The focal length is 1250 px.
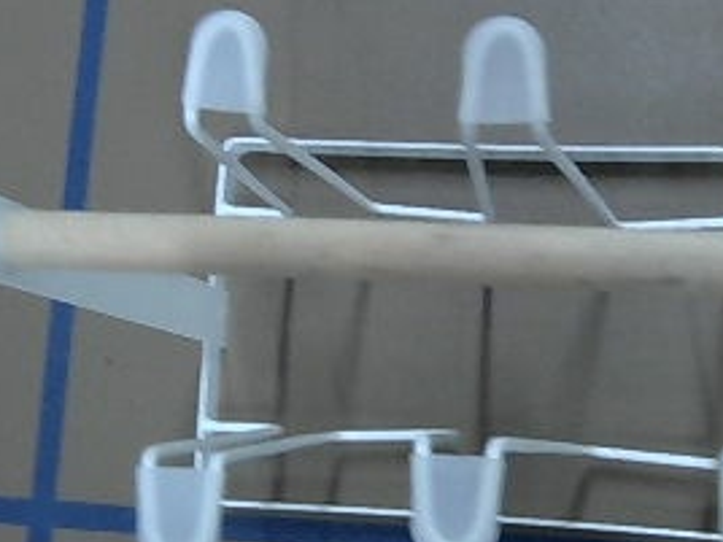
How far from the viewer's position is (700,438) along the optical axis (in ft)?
1.360

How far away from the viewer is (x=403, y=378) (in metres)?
0.440

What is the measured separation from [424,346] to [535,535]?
0.076m

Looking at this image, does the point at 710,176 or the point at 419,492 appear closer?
the point at 419,492

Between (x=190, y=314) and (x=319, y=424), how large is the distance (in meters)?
0.062

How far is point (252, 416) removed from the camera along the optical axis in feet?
1.470

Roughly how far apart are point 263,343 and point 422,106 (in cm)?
10.4

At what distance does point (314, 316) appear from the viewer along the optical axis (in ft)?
1.479

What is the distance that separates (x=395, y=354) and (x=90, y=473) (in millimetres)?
122

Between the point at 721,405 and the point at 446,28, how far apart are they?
16.8 cm

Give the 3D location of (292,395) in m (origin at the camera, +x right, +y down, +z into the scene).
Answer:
(-0.024, 0.044, 0.447)

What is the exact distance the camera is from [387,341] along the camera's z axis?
443mm

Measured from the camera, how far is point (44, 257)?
0.952 feet

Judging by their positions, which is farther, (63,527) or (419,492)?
(63,527)

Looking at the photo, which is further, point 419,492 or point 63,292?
point 63,292

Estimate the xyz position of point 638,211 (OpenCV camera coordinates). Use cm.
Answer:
(9.7, -2.1, 43.3)

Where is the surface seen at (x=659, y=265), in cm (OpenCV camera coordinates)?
(6.2, -0.1, 25.6)

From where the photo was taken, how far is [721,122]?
1.414 feet

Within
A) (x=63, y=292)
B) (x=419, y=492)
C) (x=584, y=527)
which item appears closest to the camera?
(x=419, y=492)

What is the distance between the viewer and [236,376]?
1.487 feet

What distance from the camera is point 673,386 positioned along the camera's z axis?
16.53 inches

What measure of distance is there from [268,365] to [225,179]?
71 mm

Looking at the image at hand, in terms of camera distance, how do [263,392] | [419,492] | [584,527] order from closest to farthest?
[419,492] < [584,527] < [263,392]
